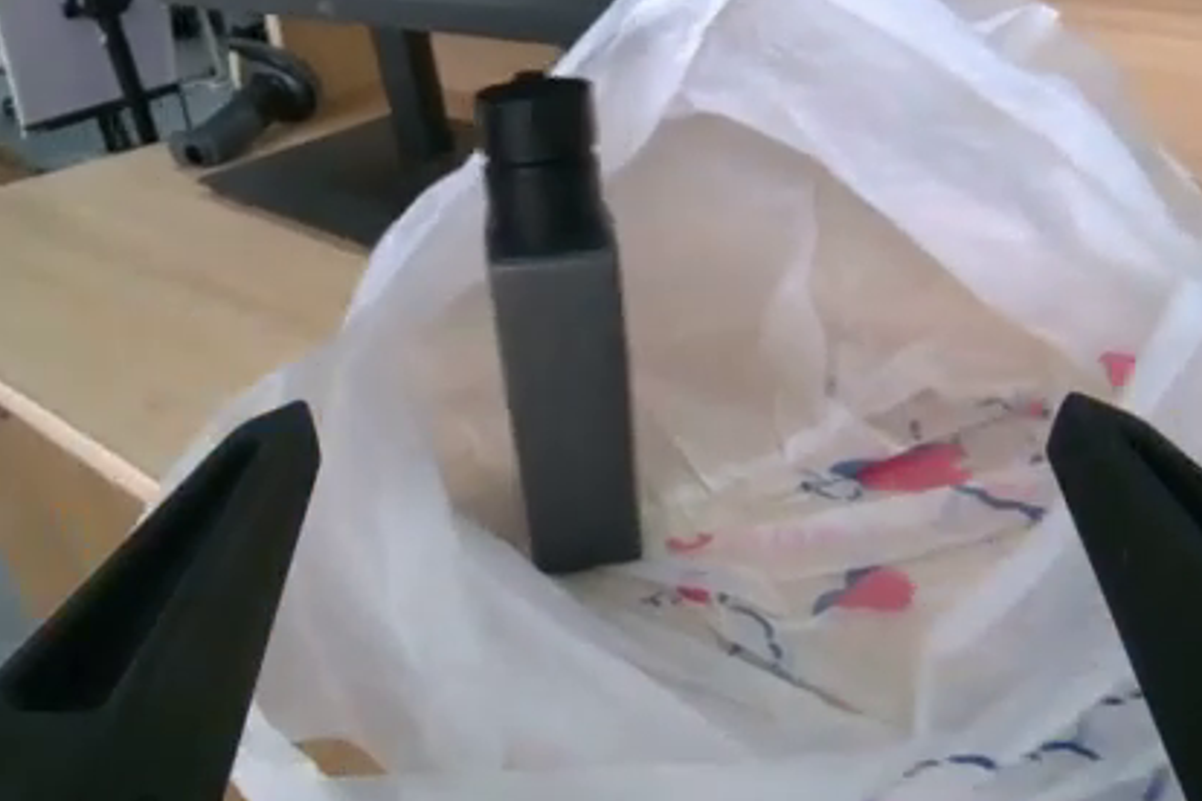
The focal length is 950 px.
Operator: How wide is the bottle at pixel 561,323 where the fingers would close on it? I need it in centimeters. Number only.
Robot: 3.4
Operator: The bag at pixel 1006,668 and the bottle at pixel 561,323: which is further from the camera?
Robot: bottle
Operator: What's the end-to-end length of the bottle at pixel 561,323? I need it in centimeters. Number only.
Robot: 14.3
